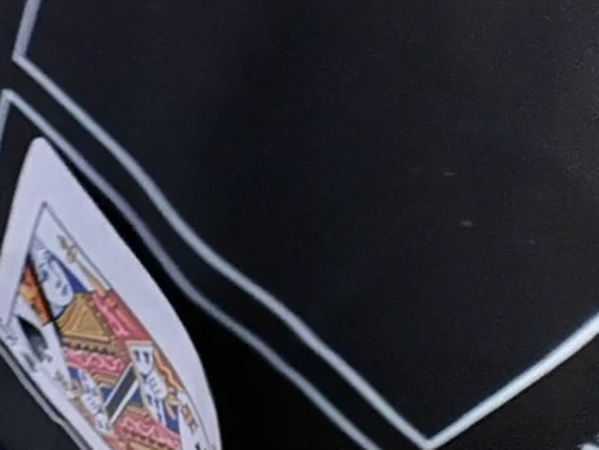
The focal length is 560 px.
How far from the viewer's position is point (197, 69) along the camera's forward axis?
7.3 centimetres

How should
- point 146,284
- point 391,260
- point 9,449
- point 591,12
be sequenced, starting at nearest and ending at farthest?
1. point 591,12
2. point 391,260
3. point 146,284
4. point 9,449

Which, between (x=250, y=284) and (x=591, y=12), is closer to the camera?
(x=591, y=12)

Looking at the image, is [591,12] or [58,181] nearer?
[591,12]

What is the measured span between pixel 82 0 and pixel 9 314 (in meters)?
0.078

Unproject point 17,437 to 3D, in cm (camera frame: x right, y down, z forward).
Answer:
(-8.1, 6.3, 14.0)

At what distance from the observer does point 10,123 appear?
9.5 cm

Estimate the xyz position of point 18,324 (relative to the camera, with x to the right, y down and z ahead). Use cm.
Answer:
(-6.5, 2.3, 11.7)

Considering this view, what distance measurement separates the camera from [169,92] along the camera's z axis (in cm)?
7.6

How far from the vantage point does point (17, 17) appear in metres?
0.085

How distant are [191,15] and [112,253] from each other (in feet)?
0.143

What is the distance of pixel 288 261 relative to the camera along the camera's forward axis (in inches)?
3.01

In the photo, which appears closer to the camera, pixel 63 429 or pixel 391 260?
pixel 391 260

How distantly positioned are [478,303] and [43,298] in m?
0.087

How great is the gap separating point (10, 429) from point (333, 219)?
0.128m

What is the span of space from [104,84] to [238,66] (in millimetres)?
25

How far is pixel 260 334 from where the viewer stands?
8.3 centimetres

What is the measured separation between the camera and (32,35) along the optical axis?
0.278ft

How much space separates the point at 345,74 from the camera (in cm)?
6.4

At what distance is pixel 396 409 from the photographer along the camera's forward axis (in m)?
0.076

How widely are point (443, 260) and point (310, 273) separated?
1.9cm

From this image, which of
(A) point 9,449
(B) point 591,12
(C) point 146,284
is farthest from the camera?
(A) point 9,449

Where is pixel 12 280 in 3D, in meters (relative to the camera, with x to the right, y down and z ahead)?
(-0.063, 0.012, 0.112)
